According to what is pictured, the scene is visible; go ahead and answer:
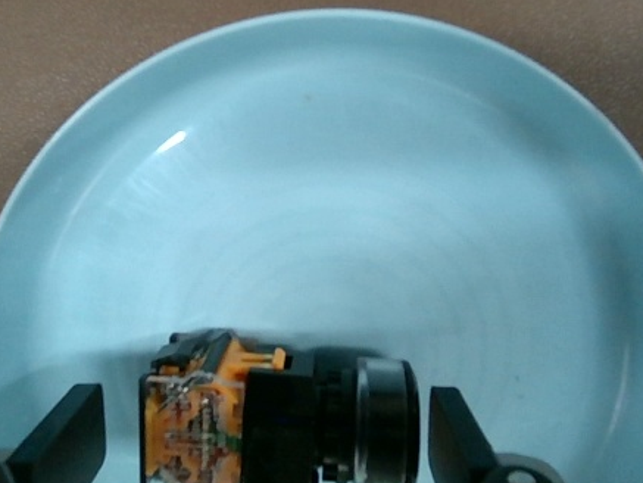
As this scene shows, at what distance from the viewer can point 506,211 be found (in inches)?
5.95

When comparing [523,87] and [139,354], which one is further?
[139,354]

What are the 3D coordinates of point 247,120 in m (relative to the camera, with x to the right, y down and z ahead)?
(-0.019, -0.031, 0.143)

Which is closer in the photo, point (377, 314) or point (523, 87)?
point (523, 87)

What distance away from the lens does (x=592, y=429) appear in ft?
0.541

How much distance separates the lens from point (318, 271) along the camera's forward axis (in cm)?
15.6

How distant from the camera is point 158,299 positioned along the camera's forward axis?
0.156 m

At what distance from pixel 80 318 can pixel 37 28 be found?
78mm

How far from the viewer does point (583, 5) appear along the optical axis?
0.484 feet

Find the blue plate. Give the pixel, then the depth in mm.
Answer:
(342, 139), 145 mm

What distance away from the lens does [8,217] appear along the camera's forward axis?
0.436 feet

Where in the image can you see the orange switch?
(268, 433)

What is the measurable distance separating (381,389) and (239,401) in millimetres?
35

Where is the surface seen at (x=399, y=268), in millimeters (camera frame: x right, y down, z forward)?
(21, 7, 156)

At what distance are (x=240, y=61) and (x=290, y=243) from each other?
0.161ft

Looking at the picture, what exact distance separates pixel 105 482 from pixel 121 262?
6.5 cm

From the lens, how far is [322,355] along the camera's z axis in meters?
0.161

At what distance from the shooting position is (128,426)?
0.163 metres
